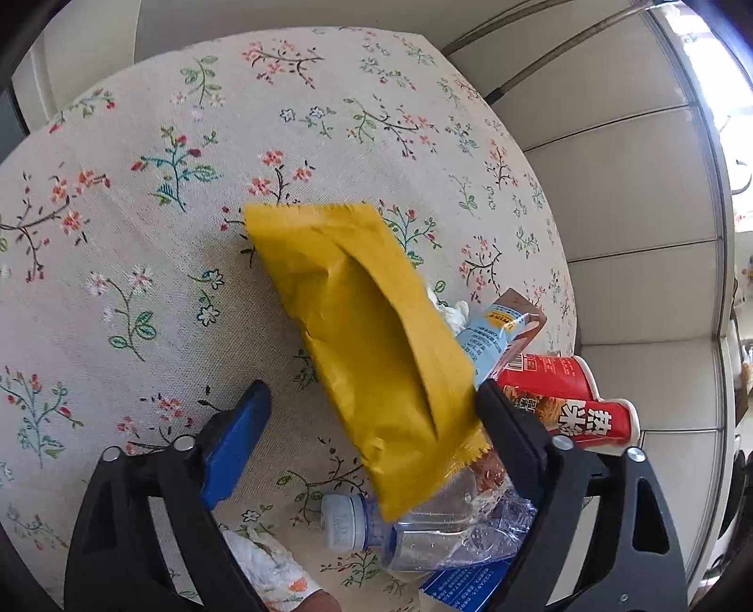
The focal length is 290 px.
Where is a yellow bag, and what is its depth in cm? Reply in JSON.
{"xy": [372, 349], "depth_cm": 9.8}
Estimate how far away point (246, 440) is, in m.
0.084
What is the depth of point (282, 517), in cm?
11.1
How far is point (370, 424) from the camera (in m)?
0.095
